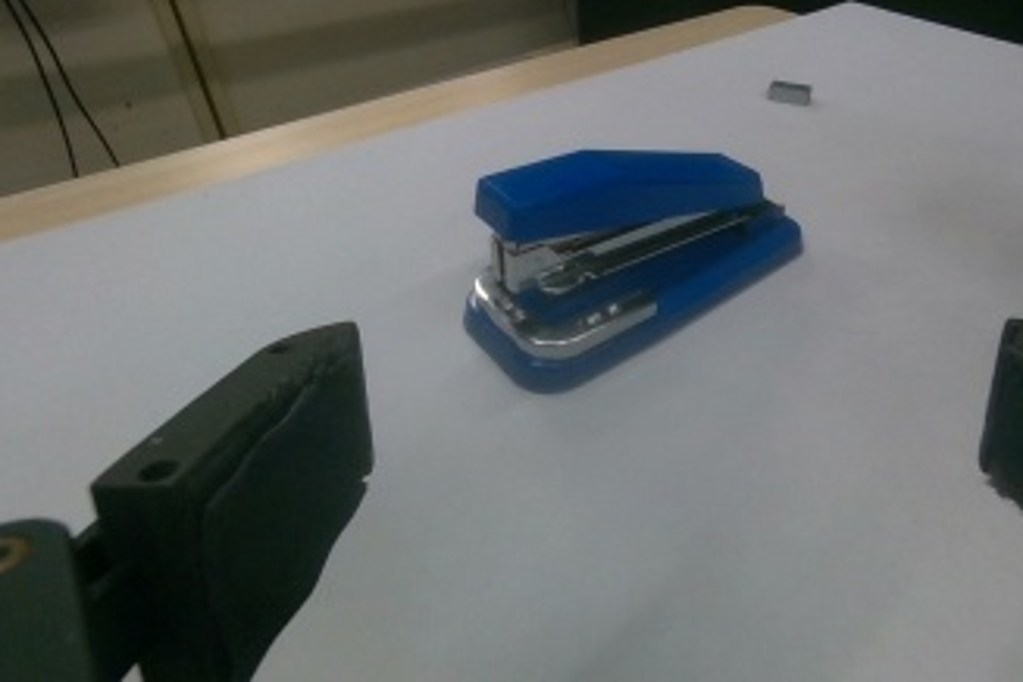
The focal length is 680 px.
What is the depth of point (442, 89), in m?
0.472
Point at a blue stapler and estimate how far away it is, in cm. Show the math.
Pixel: (639, 236)
Edges: (467, 317), (736, 163)
Size in the image = √((736 - 467)² + (317 - 163)²) = 310 px
Physical size ≈ 11.5 cm
Depth = focal length · physical size / size in the image = 680 · 11.5 / 310 = 25.2 cm
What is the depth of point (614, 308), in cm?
22.6
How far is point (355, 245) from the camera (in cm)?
28.2
